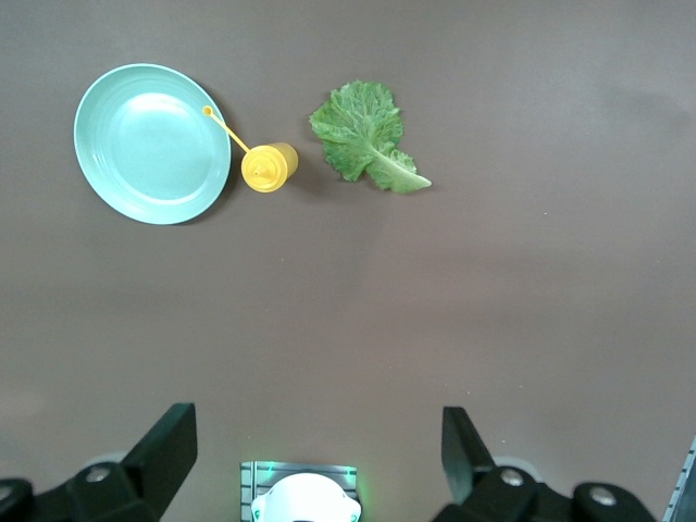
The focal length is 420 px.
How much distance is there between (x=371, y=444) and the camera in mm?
702

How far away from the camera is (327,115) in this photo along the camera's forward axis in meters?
0.541

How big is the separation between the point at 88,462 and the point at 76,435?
5.5 centimetres

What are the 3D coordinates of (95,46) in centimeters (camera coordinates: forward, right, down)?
(52.4, -32.1, -27.2)

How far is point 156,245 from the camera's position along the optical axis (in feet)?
1.964

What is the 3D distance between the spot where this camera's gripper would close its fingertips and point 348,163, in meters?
0.439

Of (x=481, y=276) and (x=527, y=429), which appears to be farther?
(x=527, y=429)

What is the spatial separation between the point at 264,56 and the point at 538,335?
562mm

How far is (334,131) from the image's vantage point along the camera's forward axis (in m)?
0.538

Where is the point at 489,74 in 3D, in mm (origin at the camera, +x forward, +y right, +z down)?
(542, 180, -244)

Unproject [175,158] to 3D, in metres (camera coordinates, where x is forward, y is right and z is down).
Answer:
(0.559, -0.234, -0.140)

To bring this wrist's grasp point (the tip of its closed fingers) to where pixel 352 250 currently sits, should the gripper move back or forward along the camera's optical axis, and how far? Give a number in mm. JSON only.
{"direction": "forward", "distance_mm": 443}

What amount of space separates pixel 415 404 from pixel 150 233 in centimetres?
48.2

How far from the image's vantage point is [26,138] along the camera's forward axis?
55.4cm

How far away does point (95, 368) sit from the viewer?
2.140 feet

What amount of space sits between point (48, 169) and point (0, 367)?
0.330m

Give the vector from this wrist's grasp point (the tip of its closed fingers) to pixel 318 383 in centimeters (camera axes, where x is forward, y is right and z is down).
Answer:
(50.3, -4.1, 13.1)

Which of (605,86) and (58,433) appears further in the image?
(58,433)

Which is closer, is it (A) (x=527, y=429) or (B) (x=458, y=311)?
(B) (x=458, y=311)

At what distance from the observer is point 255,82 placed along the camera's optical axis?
540 mm

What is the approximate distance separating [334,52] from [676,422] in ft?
2.620

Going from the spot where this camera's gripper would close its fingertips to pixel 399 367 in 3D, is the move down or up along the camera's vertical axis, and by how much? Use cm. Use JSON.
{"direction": "down", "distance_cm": 10.4}

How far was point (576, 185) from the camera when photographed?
1.920ft

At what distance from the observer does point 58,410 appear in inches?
26.49

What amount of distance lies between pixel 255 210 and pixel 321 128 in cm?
14.6
